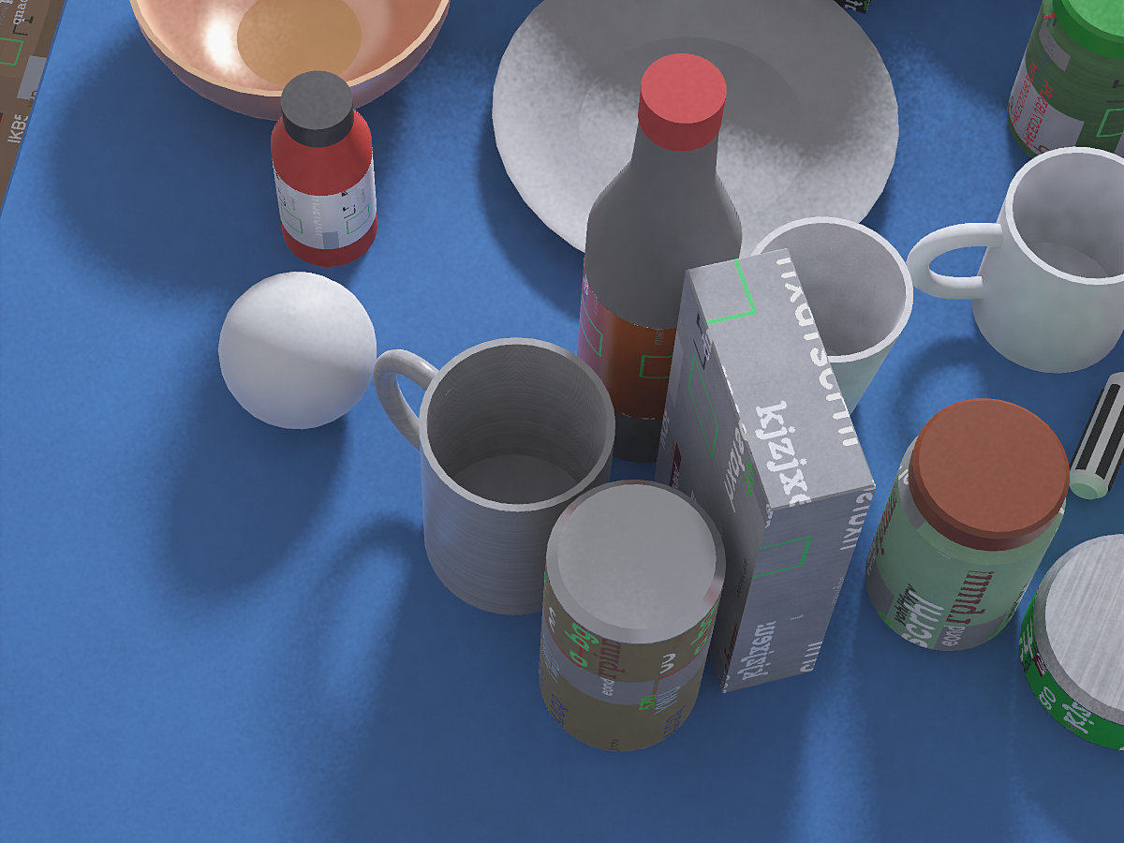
The mug at (x=1028, y=292) is at a depth of 0.980 m.
In the real scene, the jar at (x=967, y=524) and the box at (x=763, y=462) are separated by 0.104 m, point to point.
The distance from the camera to the surface at (x=811, y=184) is 1.058 m.
The camera sees the bottle at (x=324, y=171) at a depth of 0.976 m.
The surface at (x=908, y=797) is at a depth of 0.930 m.
A straight line from the mug at (x=1028, y=292) to the bottle at (x=324, y=171) would be 0.303 m long.
